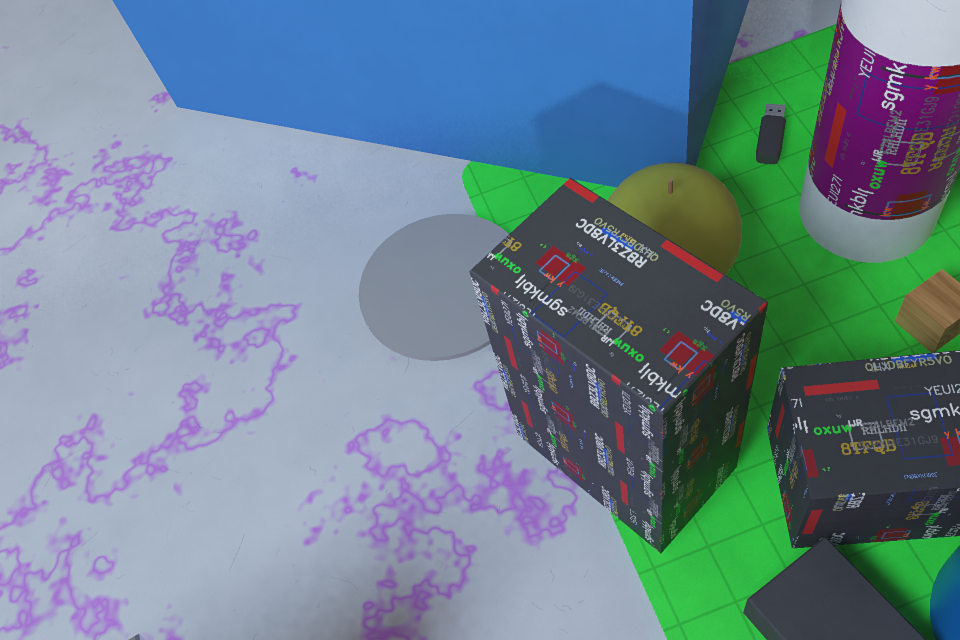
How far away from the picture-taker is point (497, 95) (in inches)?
21.92

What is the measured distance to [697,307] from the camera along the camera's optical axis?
0.351 metres

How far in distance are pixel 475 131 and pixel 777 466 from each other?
27.5 cm

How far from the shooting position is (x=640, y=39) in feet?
1.577

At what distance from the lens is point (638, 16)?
1.537 ft

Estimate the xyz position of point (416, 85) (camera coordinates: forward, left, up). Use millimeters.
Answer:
(575, 39, 144)

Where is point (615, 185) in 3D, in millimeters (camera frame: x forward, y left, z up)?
(589, -85, 85)

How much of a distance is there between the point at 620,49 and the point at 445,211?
166 mm

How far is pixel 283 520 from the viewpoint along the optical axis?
0.511 meters

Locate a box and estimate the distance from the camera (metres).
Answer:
[621,357], 0.345 metres

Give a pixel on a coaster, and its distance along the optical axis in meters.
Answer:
(429,287), 0.568 meters

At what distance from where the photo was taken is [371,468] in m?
0.519

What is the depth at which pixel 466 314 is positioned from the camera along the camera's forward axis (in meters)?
0.554

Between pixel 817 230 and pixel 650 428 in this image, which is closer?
pixel 650 428

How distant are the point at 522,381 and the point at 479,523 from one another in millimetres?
101

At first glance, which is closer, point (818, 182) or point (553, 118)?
point (818, 182)

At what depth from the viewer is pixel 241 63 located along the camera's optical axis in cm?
62.0

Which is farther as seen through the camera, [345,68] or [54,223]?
[54,223]

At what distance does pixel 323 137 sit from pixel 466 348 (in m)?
0.212
